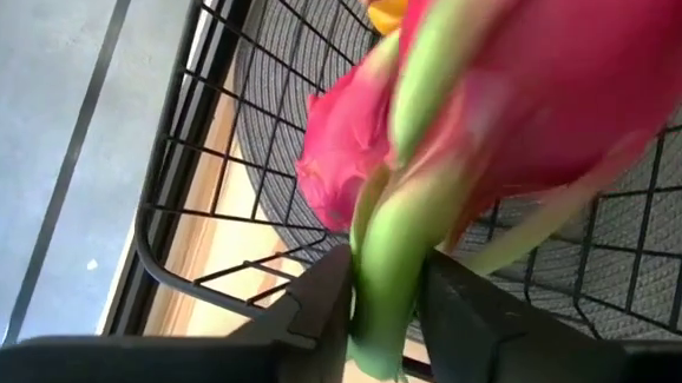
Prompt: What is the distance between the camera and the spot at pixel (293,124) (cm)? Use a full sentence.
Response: The spot at pixel (293,124) lies at roughly 27.1 centimetres from the camera.

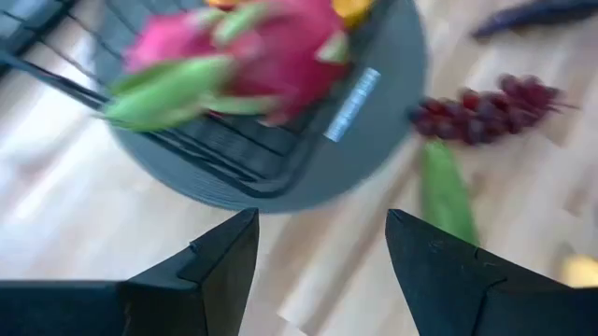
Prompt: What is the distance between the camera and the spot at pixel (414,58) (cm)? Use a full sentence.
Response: The spot at pixel (414,58) lies at roughly 34.6 centimetres from the camera.

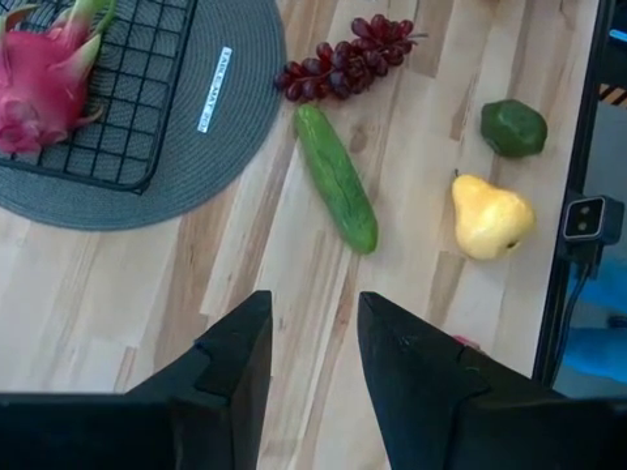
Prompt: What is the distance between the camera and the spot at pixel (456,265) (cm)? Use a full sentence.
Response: The spot at pixel (456,265) lies at roughly 46.3 centimetres from the camera.

